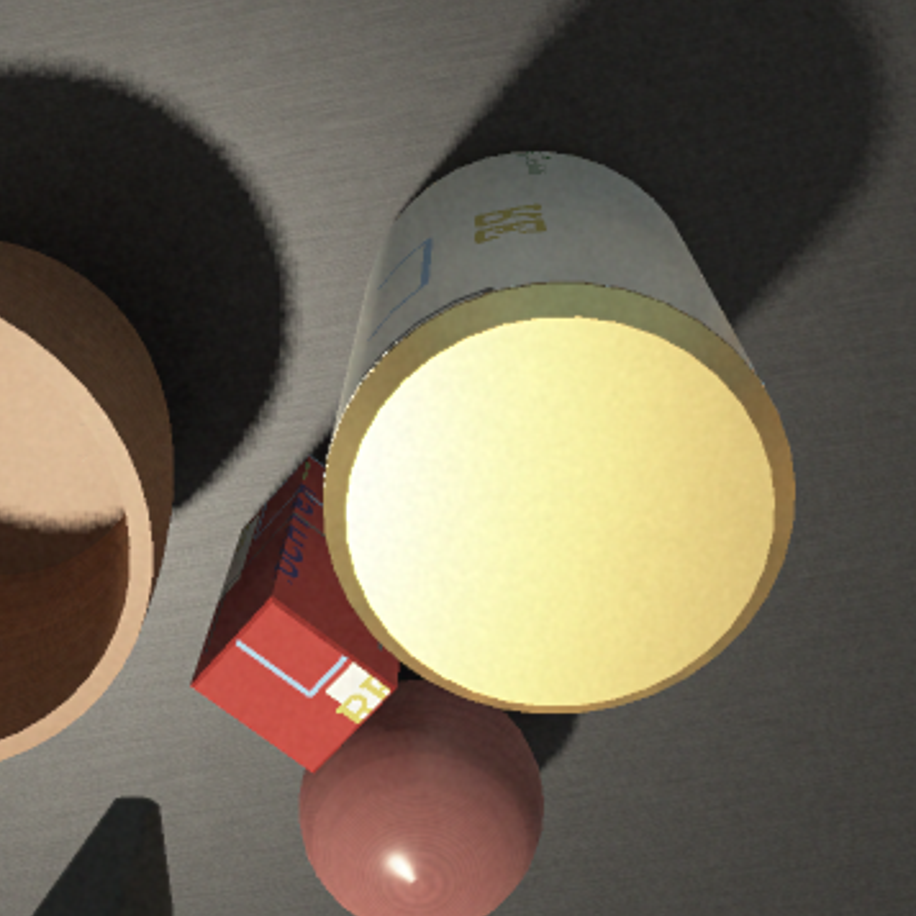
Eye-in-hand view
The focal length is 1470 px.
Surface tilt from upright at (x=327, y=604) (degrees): 0
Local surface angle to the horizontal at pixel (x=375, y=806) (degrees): 38
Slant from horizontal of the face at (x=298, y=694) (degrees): 0
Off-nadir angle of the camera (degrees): 23
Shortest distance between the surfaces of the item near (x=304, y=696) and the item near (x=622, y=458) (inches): 0.9
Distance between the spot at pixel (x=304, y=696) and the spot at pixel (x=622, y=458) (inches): 3.7
